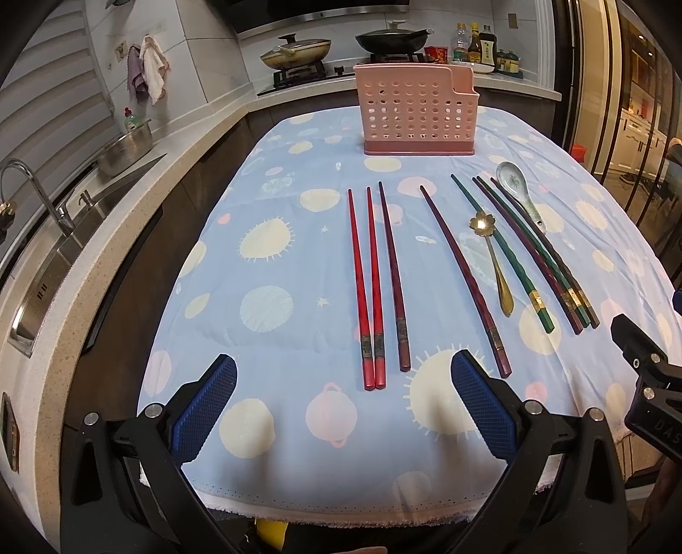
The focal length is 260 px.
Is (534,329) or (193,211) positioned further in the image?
(193,211)

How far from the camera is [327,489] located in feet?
0.41

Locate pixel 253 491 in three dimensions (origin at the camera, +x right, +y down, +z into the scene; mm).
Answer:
(-59, 143, 125)

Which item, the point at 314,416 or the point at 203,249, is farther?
the point at 203,249

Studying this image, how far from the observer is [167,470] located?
0.133 ft

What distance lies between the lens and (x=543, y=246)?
0.713 feet

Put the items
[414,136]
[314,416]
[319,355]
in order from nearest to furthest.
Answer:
[314,416] → [319,355] → [414,136]

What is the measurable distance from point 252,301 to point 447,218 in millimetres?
215

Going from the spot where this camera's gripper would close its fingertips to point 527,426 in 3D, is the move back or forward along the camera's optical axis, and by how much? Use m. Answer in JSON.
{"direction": "back", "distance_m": 0.074}

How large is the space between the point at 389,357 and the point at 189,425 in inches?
5.53

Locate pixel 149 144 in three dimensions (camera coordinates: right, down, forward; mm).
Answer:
(-696, -480, 669)

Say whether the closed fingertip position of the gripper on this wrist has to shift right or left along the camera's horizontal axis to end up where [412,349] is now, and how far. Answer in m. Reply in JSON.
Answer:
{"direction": "right", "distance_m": 0.051}

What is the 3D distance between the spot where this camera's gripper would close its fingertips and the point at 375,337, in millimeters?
65

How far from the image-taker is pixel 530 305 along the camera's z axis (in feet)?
0.59

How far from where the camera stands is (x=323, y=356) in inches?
7.35

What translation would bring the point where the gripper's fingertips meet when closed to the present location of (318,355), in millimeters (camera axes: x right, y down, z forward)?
(-17, 23, 57)

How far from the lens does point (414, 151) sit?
1.203 ft

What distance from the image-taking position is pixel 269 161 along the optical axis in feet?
1.41

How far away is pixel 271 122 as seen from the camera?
828 mm

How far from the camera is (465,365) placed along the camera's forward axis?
96mm

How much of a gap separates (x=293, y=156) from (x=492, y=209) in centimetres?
33.4

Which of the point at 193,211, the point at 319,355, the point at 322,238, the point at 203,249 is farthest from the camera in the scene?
the point at 193,211

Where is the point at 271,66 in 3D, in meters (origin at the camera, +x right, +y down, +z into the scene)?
(-0.304, -0.911, 0.835)

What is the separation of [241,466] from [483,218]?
0.31 metres

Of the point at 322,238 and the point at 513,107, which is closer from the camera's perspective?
the point at 322,238

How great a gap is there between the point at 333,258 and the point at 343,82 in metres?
0.80

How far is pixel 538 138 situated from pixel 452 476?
635 mm
